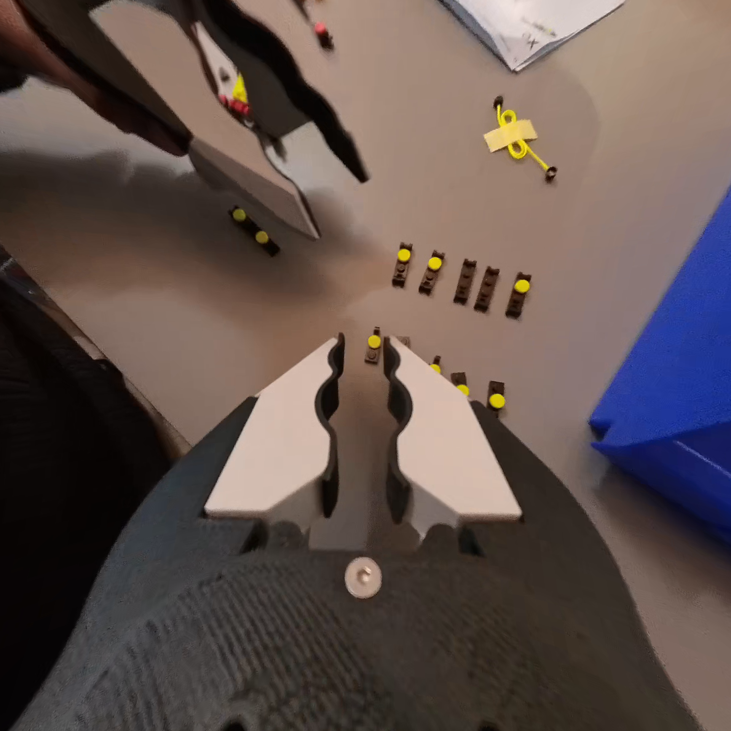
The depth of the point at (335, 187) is 21.6 cm.
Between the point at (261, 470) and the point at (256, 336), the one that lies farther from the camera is the point at (256, 336).
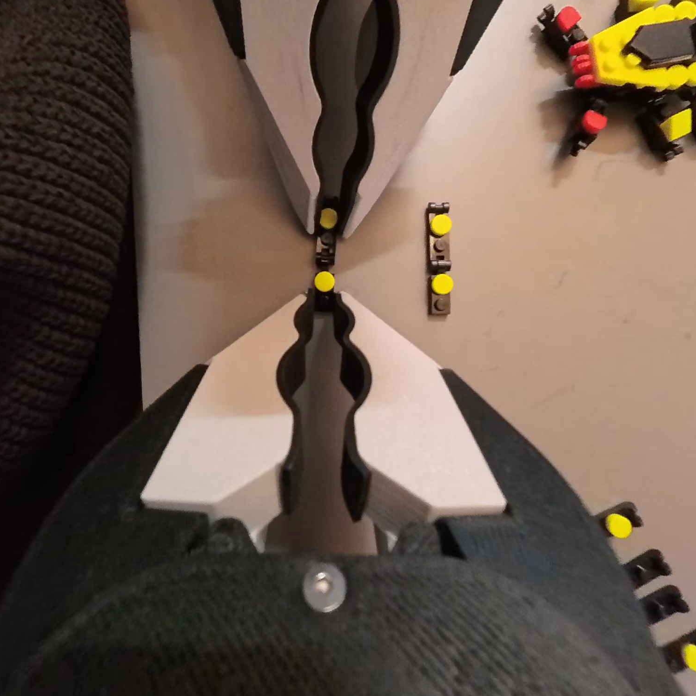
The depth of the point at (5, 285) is 9.6 cm.
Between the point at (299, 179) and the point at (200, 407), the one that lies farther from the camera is the point at (299, 179).
